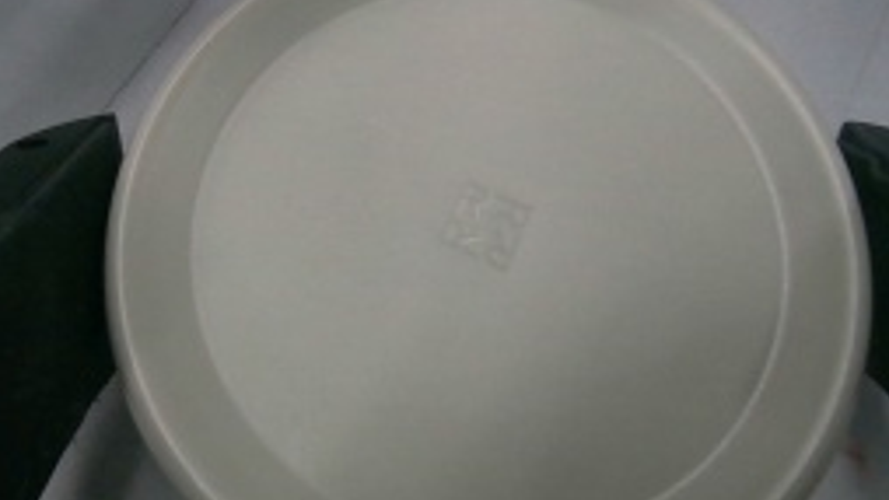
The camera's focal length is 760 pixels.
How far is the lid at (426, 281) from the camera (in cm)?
7.5
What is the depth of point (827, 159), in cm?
7.9
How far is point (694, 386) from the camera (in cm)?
7.3
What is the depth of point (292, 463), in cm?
7.1
